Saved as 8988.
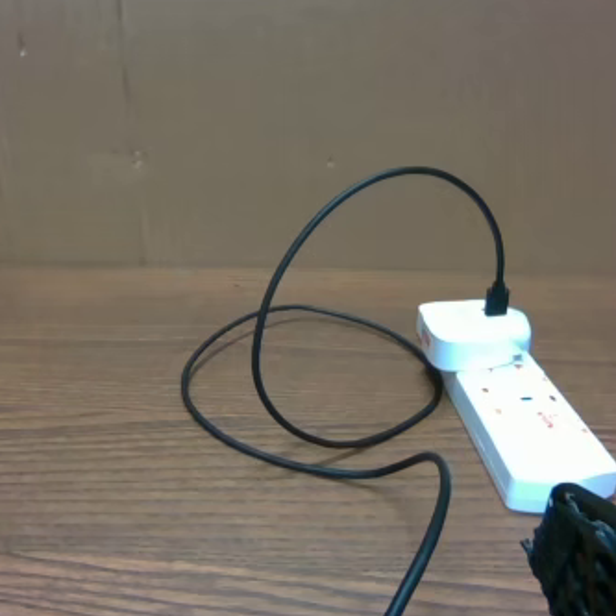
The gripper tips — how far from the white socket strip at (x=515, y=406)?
12.5 inches
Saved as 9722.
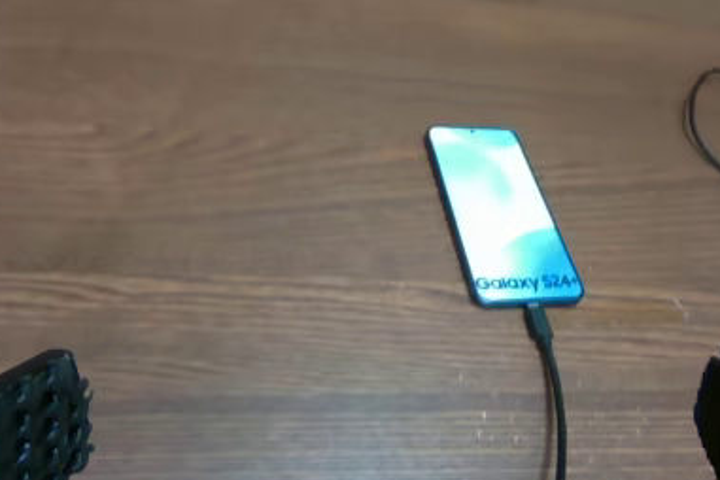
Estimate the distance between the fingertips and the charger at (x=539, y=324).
11.5 inches
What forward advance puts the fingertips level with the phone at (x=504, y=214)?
11.5 inches
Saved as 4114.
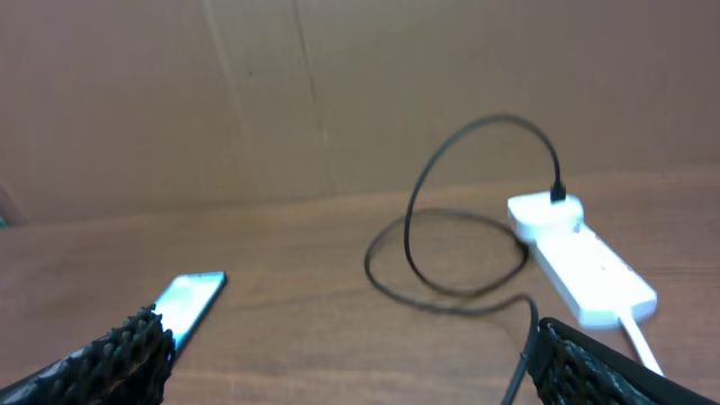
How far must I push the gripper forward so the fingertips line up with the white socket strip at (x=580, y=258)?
8.7 inches
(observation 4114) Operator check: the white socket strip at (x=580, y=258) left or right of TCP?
Right
